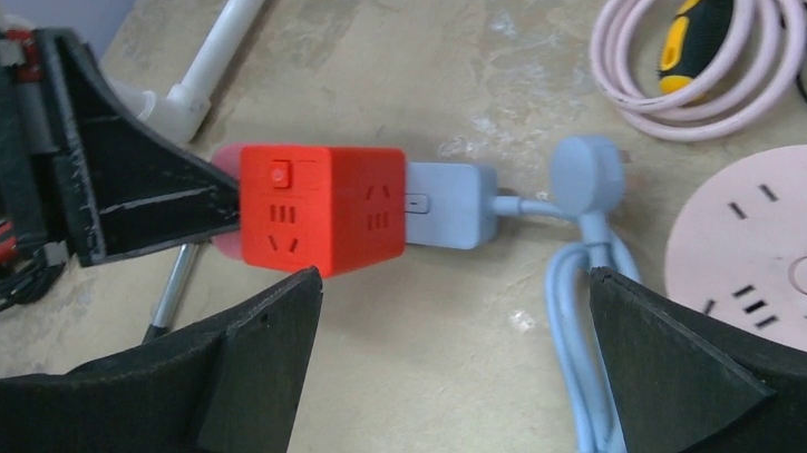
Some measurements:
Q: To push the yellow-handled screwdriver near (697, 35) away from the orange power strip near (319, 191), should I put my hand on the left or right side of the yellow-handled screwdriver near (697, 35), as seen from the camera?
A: left
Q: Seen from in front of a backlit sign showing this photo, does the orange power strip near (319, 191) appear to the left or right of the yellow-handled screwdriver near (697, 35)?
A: left
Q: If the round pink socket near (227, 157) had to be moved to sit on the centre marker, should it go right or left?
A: right
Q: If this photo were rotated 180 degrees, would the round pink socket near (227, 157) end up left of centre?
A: no
